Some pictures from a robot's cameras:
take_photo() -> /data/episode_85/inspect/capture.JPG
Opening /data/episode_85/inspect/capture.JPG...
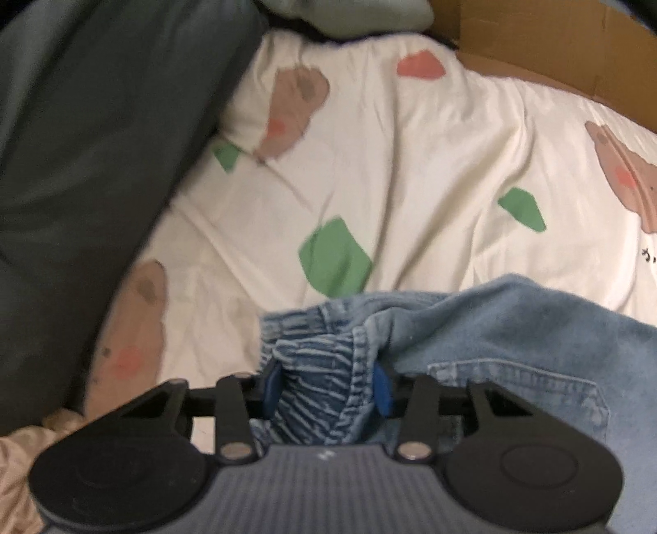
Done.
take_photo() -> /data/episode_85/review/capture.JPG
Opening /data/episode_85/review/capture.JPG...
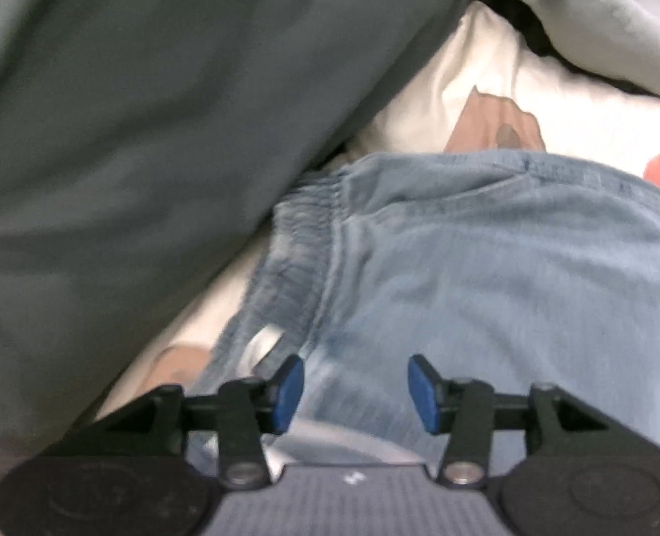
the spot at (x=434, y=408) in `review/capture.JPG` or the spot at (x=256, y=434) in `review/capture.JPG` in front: spot at (x=256, y=434) in `review/capture.JPG`
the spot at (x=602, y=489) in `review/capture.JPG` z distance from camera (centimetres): 4.1
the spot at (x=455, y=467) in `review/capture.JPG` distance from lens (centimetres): 5.8
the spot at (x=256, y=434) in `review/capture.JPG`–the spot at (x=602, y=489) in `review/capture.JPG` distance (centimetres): 6.8
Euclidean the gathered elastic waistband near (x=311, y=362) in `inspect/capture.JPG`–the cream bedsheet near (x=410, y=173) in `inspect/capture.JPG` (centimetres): 14.7
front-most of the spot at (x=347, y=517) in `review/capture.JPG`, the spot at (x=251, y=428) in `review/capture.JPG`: spot at (x=347, y=517) in `review/capture.JPG`
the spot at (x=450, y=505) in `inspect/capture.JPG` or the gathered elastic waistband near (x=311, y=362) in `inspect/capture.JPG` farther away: gathered elastic waistband near (x=311, y=362) in `inspect/capture.JPG`
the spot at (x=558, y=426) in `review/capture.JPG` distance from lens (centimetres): 6.4
